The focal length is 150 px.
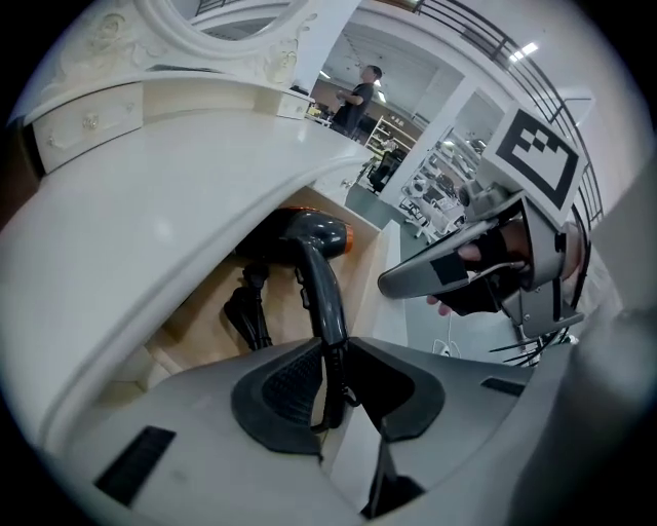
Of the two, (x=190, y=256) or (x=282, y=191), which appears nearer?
(x=190, y=256)

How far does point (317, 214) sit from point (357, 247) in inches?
5.89

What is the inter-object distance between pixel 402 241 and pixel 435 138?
157.9 cm

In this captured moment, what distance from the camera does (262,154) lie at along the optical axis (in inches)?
6.35

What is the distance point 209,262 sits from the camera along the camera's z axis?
0.246 ft

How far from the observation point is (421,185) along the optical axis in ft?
7.079

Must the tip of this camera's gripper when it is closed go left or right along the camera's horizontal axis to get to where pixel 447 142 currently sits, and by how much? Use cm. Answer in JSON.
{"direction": "right", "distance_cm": 170.0}

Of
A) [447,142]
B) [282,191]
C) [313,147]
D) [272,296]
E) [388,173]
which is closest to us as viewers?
[282,191]

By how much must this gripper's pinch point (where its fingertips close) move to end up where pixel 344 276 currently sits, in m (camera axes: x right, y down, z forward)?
(0.017, -0.030, 0.165)

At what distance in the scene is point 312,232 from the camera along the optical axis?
16.3 centimetres

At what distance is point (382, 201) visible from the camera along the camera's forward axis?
8.034 feet

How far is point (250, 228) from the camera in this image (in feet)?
0.344

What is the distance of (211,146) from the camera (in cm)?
13.2

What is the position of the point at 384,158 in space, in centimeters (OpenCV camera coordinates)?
(93.1, -180.5, 230.4)

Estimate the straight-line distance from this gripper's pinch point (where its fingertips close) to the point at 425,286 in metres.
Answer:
0.070

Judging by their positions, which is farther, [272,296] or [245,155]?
[272,296]

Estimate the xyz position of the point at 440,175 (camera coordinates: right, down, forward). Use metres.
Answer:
(1.731, -1.386, 1.943)

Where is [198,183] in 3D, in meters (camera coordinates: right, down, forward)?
(-0.105, -0.064, 0.095)

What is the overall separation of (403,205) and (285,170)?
9.142 ft

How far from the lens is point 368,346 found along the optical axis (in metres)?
0.085

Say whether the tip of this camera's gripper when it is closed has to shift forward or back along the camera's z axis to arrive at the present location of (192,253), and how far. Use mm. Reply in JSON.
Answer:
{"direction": "back", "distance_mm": 42}

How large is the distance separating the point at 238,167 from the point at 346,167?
0.971 feet

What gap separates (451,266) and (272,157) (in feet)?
0.710

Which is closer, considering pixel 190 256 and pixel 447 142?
pixel 190 256

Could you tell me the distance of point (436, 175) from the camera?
1.968 m

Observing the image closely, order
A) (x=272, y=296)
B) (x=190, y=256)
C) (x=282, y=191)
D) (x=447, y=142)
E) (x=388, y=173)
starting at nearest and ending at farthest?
(x=190, y=256) → (x=282, y=191) → (x=272, y=296) → (x=447, y=142) → (x=388, y=173)

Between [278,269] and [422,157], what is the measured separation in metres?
2.605
